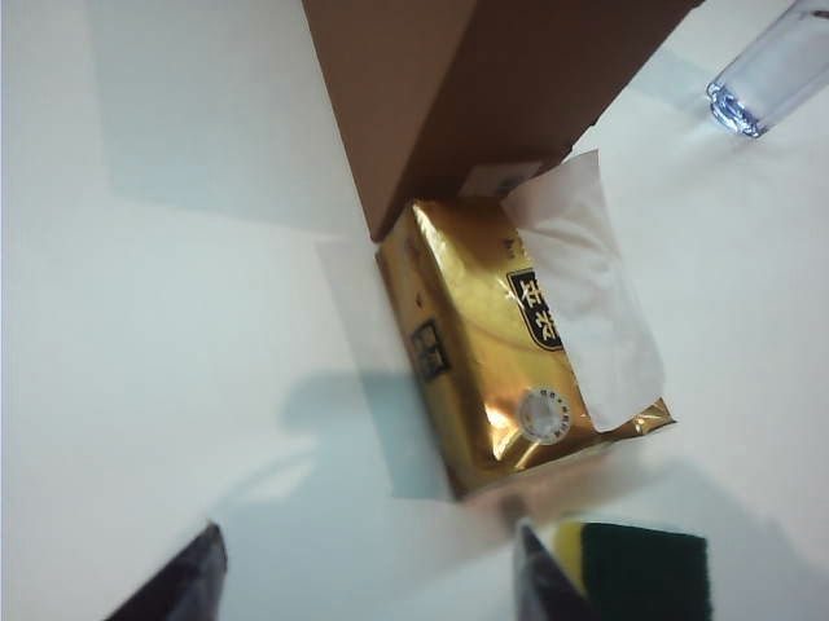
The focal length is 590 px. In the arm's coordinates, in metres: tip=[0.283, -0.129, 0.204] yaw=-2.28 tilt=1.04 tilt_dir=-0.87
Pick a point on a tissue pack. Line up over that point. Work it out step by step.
Tissue pack: pixel (499, 387)
Where the gripper would land: (283, 604)
Error right in the image ≈ 0.076 m
Error up in the image ≈ 0.084 m
Image right, in the arm's axes = (cos(yaw), sin(yaw)) = (cos(-2.28), sin(-2.28)) = (-0.651, -0.759)
Image up, in the arm's axes = (-sin(yaw), cos(yaw)) = (0.759, -0.651)
Move = error right × image right + error up × image up = 0.076 × (-0.651, -0.759) + 0.084 × (0.759, -0.651) = (0.014, -0.112) m
Target = tip + move = (0.283, -0.129) + (0.014, -0.112) = (0.297, -0.241) m
Length of the move = √(0.014² + (-0.112)²) = 0.113 m
Already lined up (within 0.02 m)? 0.113 ≥ 0.02, so no
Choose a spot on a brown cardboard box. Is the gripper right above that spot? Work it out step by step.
Brown cardboard box: pixel (444, 87)
Where the gripper would land: (283, 604)
Error right in the image ≈ 0.027 m
Error up in the image ≈ 0.171 m
Image right, in the arm's axes = (cos(yaw), sin(yaw)) = (cos(-2.28), sin(-2.28)) = (-0.651, -0.759)
Image up, in the arm's axes = (-sin(yaw), cos(yaw)) = (0.759, -0.651)
Move = error right × image right + error up × image up = 0.027 × (-0.651, -0.759) + 0.171 × (0.759, -0.651) = (0.112, -0.132) m
Target = tip + move = (0.283, -0.129) + (0.112, -0.132) = (0.395, -0.261) m
Length of the move = √(0.112² + (-0.132)²) = 0.173 m
Lined up (within 0.02 m)? 0.173 ≥ 0.02, so no
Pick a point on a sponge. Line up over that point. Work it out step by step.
Sponge: pixel (640, 575)
Where the gripper would land: (283, 604)
Error right in the image ≈ 0.158 m
Error up in the image ≈ 0.017 m
Image right, in the arm's axes = (cos(yaw), sin(yaw)) = (cos(-2.28), sin(-2.28)) = (-0.651, -0.759)
Image up, in the arm's axes = (-sin(yaw), cos(yaw)) = (0.759, -0.651)
Move = error right × image right + error up × image up = 0.158 × (-0.651, -0.759) + 0.017 × (0.759, -0.651) = (-0.090, -0.131) m
Target = tip + move = (0.283, -0.129) + (-0.090, -0.131) = (0.193, -0.260) m
Length of the move = √((-0.090)² + (-0.131)²) = 0.159 m
Already lined up (within 0.02 m)? 0.159 ≥ 0.02, so no
